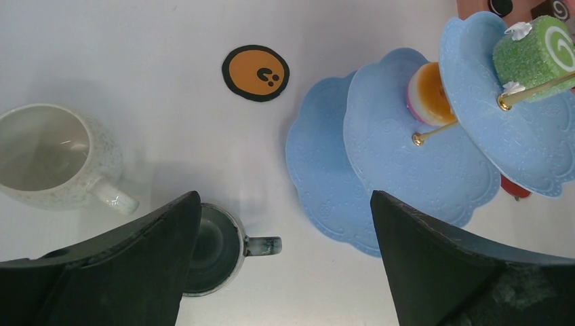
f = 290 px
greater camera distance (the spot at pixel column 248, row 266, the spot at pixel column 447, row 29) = the spot at pixel column 248, row 266
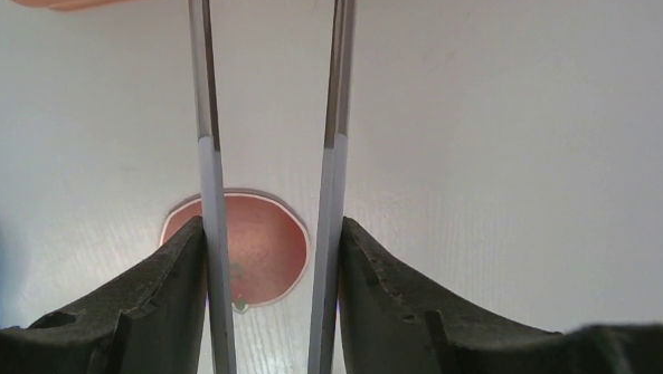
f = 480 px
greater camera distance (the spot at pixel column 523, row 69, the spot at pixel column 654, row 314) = the spot at pixel column 654, row 314
